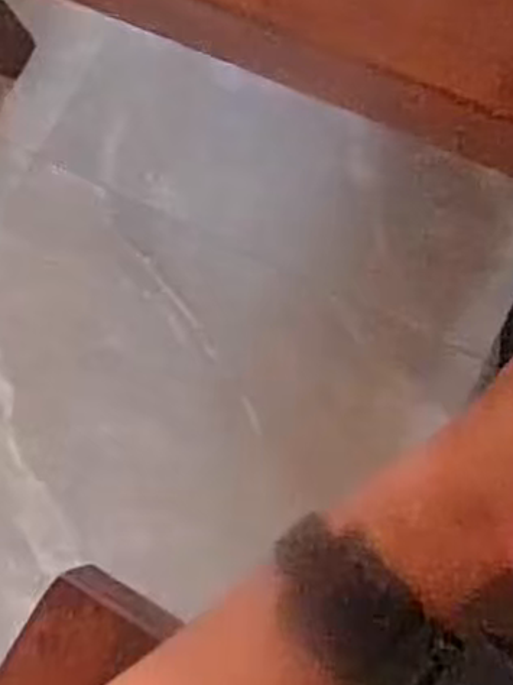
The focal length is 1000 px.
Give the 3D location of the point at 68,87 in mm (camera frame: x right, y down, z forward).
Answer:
(-200, -272, 1073)

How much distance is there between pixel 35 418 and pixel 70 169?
10.11 inches

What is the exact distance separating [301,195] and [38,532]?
0.422 metres

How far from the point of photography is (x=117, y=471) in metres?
1.063

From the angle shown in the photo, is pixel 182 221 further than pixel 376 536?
Yes

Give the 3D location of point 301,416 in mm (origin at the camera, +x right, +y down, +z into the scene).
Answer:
(47, 74, 1050)

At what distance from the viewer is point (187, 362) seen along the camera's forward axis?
3.524ft

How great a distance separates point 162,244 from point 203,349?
118 mm

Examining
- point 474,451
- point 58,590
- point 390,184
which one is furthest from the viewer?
point 390,184

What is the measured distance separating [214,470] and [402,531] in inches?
28.33

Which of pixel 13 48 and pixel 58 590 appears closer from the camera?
pixel 58 590

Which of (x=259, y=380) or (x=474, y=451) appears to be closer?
(x=474, y=451)

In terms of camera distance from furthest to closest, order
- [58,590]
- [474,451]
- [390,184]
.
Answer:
[390,184], [58,590], [474,451]

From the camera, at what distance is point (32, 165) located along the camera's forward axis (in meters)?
1.079

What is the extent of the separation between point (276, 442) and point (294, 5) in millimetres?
701

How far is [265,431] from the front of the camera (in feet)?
3.466

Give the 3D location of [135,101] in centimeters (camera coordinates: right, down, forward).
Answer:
(-13.0, -25.7, 106.9)

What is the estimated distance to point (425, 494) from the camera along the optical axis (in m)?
0.346

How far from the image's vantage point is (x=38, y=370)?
3.520 feet

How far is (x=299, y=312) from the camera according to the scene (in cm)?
106.4

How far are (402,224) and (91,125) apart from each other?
1.141ft

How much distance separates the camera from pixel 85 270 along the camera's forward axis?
1.079 m

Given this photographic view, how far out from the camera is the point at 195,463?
106.1cm
